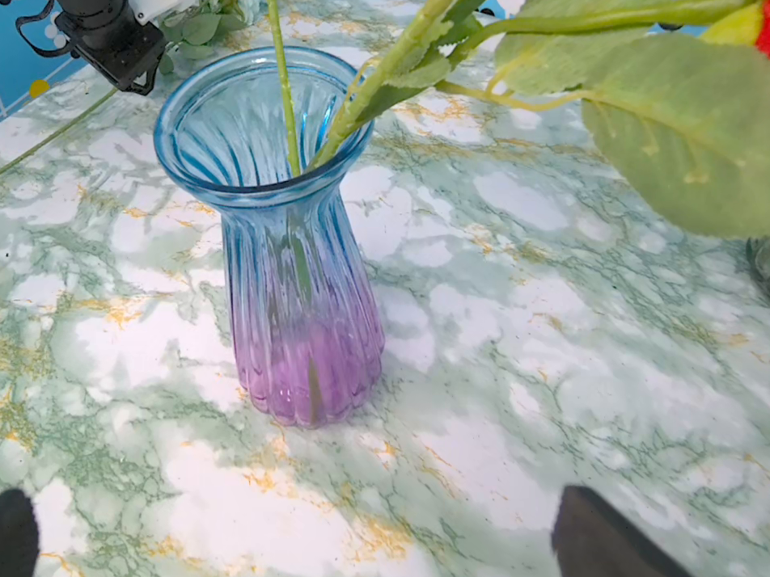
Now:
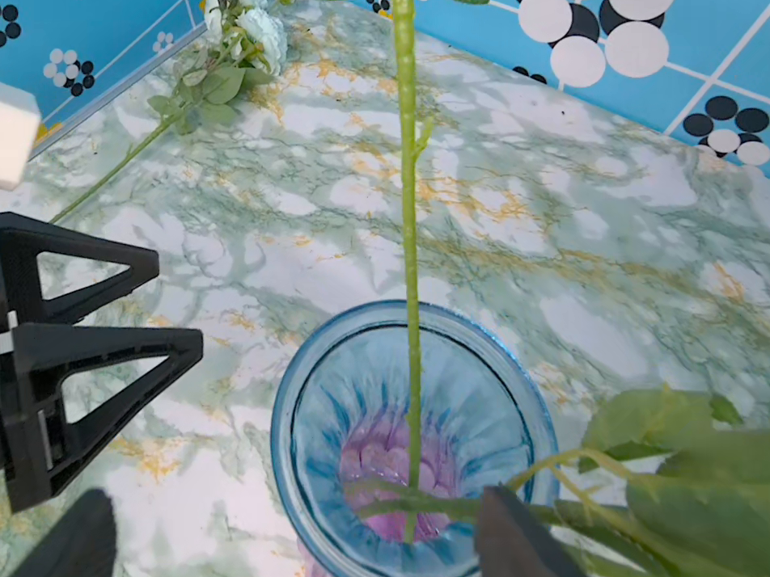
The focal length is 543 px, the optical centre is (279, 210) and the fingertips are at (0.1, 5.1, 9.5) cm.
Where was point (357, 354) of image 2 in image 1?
[243, 91]
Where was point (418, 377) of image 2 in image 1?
[290, 105]
